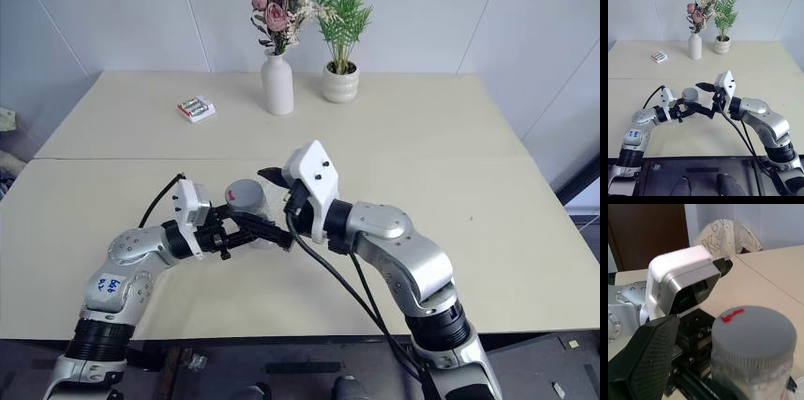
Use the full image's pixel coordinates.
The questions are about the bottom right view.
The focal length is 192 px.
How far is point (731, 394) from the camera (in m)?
0.10
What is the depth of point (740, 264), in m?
0.62
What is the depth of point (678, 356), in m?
0.14
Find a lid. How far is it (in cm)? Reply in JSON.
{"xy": [753, 330], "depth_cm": 9.6}
